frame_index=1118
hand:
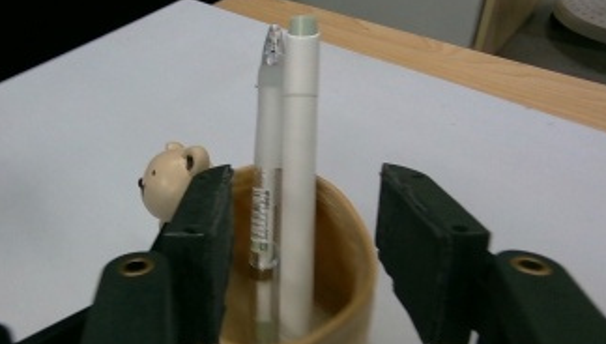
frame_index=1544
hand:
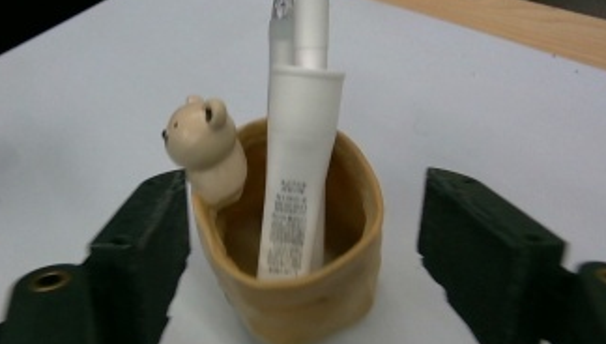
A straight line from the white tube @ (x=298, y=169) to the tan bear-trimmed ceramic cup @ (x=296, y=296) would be 4.5 cm long.
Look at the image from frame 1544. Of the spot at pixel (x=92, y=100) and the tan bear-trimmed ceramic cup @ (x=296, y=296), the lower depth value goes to the tan bear-trimmed ceramic cup @ (x=296, y=296).
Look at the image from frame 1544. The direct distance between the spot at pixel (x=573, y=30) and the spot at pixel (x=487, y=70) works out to 11.1 cm.
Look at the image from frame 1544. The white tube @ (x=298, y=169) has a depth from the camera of 14.8 cm.
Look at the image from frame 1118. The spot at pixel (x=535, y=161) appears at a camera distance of 26.5 cm.
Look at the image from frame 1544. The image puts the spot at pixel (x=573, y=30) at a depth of 34.4 cm.
